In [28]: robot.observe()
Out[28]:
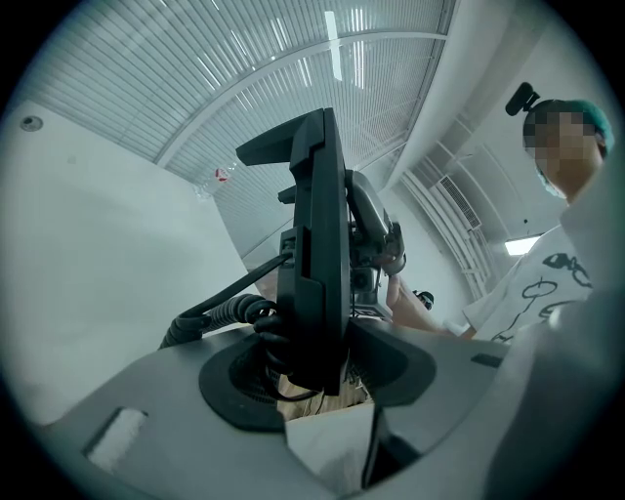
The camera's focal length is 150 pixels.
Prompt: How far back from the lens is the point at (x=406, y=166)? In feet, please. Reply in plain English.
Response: Somewhere near 6.1 ft.

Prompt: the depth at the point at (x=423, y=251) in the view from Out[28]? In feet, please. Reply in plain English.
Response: It's roughly 7.4 ft from the lens.

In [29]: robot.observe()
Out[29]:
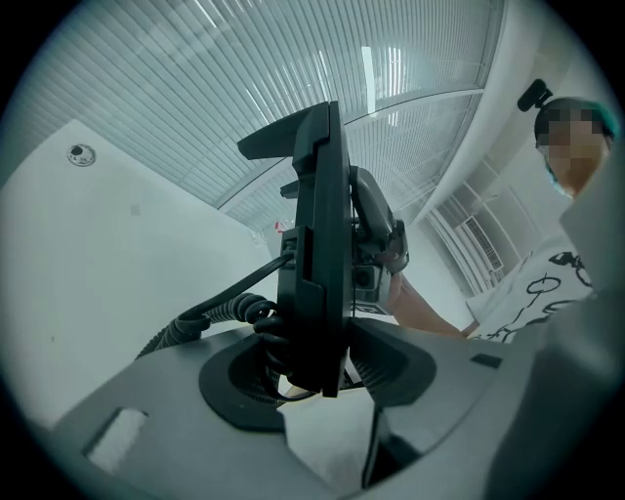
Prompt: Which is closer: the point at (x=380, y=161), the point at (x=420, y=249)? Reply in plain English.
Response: The point at (x=380, y=161) is nearer.

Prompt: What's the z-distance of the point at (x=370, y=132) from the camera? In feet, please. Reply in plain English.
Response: I'd estimate 1.6 ft.

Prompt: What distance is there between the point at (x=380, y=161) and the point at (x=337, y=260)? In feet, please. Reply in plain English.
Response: approx 2.7 ft

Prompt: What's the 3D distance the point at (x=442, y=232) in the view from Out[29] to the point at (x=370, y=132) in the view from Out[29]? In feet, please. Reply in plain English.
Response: 7.9 ft or so.

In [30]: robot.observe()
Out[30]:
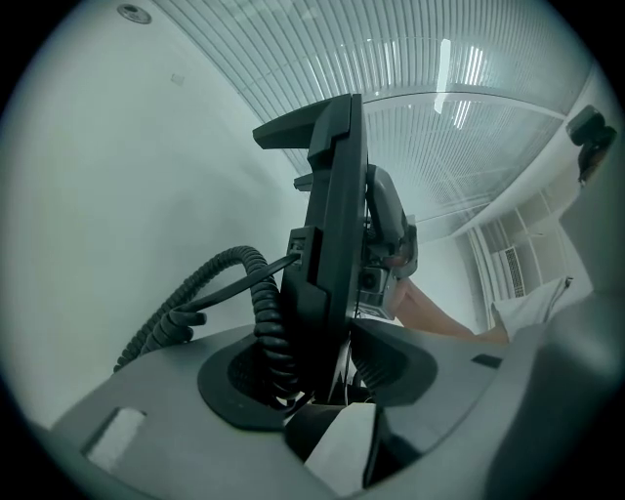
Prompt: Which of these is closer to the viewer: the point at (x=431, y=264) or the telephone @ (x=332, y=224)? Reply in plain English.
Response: The telephone @ (x=332, y=224) is in front.

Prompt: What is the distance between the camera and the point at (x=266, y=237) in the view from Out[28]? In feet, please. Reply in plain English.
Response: 4.7 ft, roughly.

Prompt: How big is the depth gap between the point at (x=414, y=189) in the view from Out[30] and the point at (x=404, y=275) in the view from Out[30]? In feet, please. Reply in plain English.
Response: I'd say 1.8 ft.

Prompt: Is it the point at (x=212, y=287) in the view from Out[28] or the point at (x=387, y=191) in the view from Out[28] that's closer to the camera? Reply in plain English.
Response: Should be the point at (x=212, y=287) in the view from Out[28].

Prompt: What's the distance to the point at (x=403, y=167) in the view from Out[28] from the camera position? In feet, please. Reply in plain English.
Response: Maybe 6.0 ft.

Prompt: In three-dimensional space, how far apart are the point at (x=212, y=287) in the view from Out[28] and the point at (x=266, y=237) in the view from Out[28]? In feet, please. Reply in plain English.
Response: About 3.8 ft apart.

